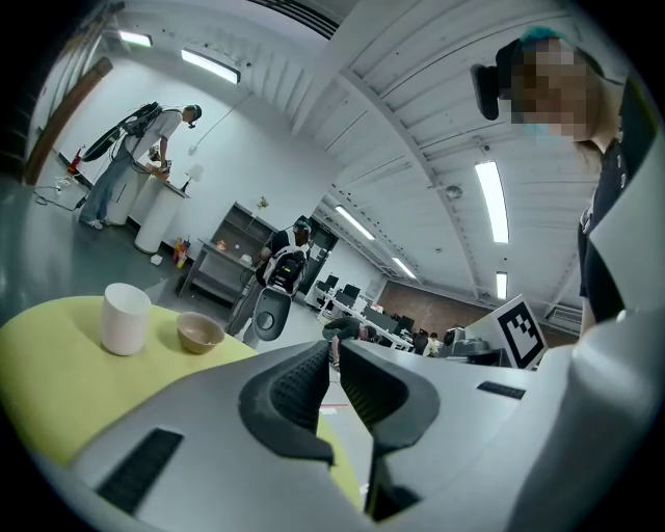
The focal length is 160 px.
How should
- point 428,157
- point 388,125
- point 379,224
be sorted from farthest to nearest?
point 379,224 > point 428,157 > point 388,125

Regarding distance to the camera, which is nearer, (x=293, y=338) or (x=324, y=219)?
(x=293, y=338)

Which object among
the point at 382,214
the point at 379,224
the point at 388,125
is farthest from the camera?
the point at 379,224

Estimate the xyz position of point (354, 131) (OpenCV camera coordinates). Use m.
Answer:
(0.291, -1.745, 1.650)

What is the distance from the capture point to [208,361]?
0.256m

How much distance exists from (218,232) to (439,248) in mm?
3976

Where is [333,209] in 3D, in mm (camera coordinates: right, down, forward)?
(19, -1368, 3632)

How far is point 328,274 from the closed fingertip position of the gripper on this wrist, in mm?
4275

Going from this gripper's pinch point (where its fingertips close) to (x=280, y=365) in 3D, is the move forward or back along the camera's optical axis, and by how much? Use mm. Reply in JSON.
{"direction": "back", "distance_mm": 30}

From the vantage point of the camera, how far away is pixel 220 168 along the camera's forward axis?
1569mm

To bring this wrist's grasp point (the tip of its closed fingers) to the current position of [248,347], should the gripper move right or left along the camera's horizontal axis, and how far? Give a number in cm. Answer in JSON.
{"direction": "left", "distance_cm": 25.4}

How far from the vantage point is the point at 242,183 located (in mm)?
1739

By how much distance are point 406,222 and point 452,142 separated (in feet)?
6.109

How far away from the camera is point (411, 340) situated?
3689 mm

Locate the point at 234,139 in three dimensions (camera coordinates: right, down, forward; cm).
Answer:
(-131.3, -170.4, 156.3)

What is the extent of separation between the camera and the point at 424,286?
479.4 cm

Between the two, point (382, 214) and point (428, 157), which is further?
point (382, 214)

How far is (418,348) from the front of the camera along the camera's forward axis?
3131 mm

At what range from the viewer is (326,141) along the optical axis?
202.3cm

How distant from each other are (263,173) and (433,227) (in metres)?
2.944

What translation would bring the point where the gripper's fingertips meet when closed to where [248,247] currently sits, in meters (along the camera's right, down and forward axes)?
(-1.094, -0.297, 1.792)

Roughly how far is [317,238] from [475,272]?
412.0 centimetres

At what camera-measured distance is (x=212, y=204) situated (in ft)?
5.258

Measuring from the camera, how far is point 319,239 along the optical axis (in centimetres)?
440.4

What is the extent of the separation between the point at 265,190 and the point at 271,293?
1456 mm

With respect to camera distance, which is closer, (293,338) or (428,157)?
(428,157)

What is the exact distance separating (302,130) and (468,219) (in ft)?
9.431
